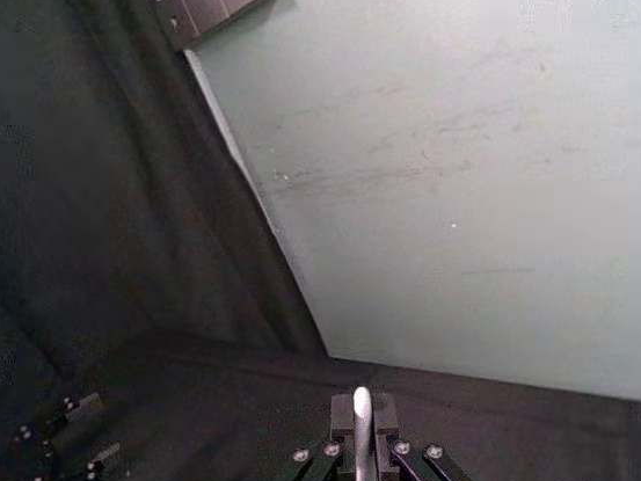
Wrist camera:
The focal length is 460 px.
Relative to the camera, the spot at [556, 107] sits at a depth of 58 cm.
From where the picture was taken, the spot at [38, 442] is about 44 cm away.
Along the camera's viewing axis, the spot at [224, 443] is 53 cm out.
